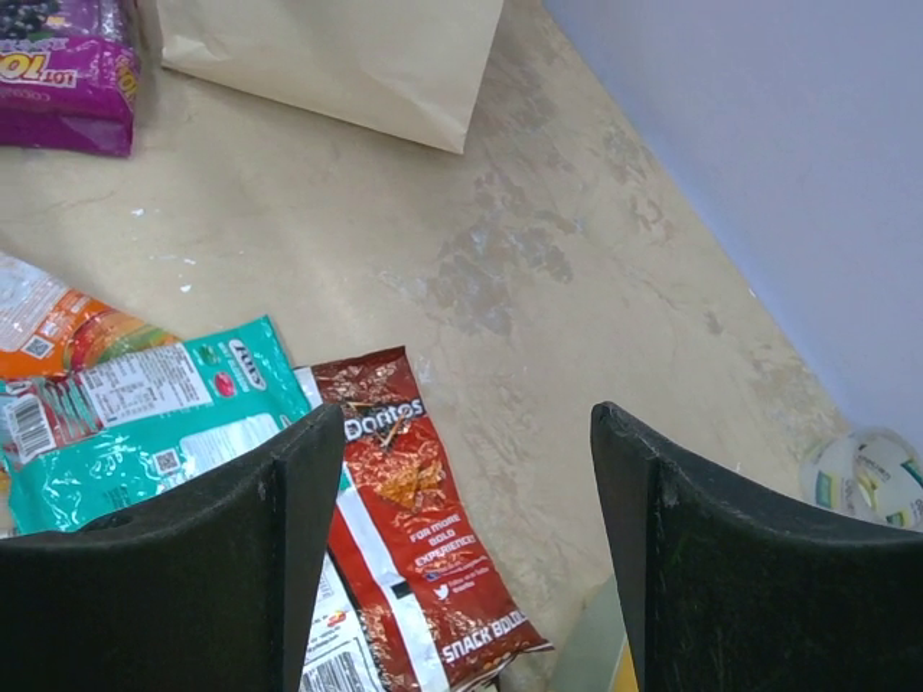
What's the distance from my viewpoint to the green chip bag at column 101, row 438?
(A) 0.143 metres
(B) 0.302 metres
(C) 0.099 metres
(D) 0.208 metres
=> (B)
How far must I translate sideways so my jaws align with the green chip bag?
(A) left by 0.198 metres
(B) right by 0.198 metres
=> (A)
